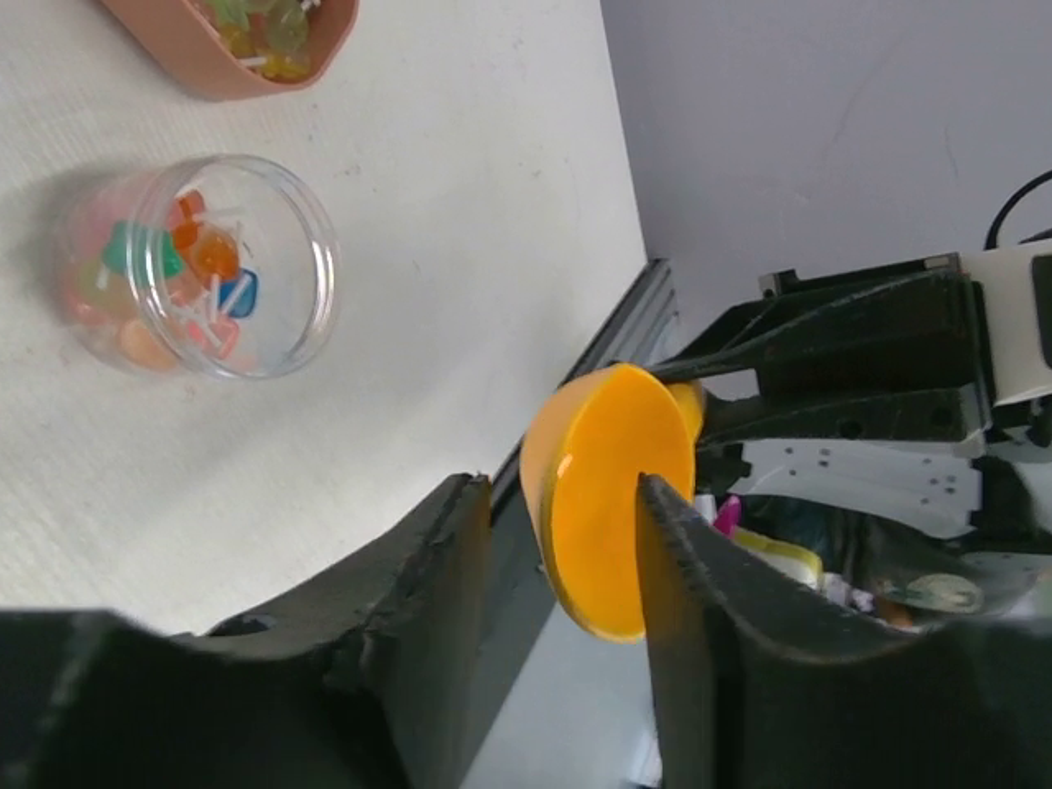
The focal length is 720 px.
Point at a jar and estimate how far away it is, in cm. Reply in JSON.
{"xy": [201, 245], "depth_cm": 27.3}
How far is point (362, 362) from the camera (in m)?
0.40
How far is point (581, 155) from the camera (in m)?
0.64
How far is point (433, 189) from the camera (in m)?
0.45
